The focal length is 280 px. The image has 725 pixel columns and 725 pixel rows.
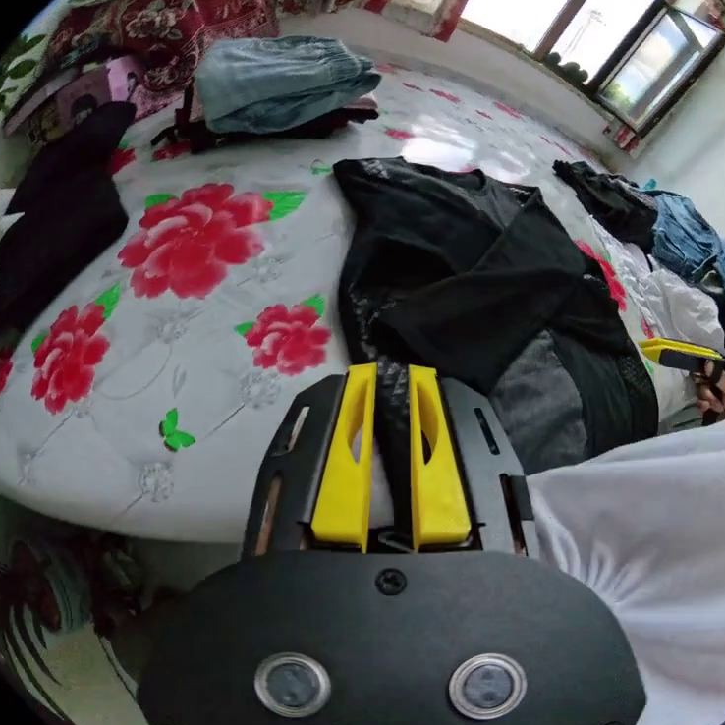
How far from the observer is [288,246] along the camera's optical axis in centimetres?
30.4

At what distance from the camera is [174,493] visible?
18.3 centimetres

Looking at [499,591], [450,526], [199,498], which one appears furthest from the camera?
[199,498]

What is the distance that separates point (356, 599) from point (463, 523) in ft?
0.107

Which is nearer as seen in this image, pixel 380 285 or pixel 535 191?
pixel 380 285

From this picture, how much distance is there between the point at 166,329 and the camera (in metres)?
0.240

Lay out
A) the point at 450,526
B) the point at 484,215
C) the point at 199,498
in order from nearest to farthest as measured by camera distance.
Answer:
1. the point at 450,526
2. the point at 199,498
3. the point at 484,215

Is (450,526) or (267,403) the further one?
(267,403)

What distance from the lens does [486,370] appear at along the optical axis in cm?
26.9

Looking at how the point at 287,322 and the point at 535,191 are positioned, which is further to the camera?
the point at 535,191

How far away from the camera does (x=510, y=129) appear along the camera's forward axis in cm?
79.2

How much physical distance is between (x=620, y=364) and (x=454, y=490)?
1.583 ft

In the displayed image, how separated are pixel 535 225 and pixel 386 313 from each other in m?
0.385

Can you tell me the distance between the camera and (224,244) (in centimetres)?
28.9

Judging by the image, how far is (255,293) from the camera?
0.273 m

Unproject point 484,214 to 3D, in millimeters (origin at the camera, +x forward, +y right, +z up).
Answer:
(388, 195, 247)

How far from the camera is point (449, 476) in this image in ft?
0.234

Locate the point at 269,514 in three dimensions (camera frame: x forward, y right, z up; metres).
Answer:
(0.066, -0.026, -0.040)

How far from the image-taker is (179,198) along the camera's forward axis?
0.305m

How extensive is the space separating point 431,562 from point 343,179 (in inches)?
17.25

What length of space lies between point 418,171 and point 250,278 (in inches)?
14.00

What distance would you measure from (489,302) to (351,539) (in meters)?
0.319

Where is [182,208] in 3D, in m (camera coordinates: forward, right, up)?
(0.299, -0.250, 0.205)
